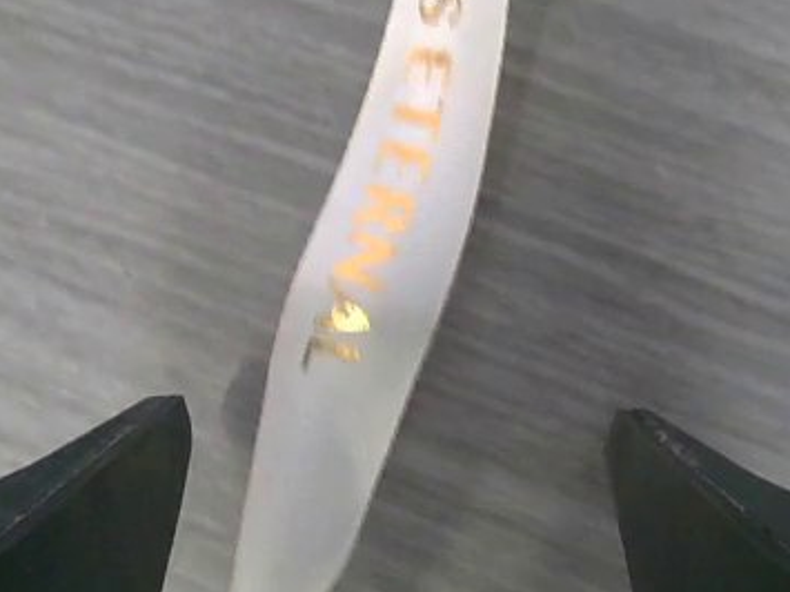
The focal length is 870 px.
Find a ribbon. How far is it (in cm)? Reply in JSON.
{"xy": [410, 172], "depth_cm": 14.0}
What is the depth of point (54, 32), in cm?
16.5
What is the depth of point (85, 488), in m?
0.106
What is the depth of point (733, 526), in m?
0.094
